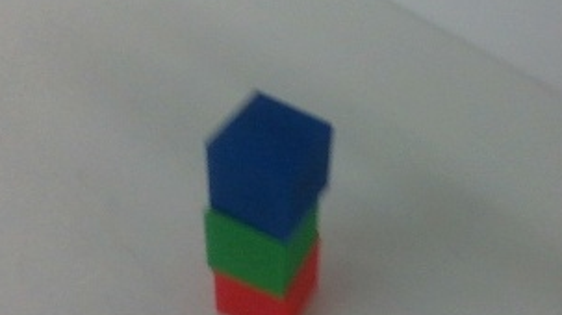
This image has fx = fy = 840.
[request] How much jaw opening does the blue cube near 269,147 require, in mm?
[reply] ~68 mm
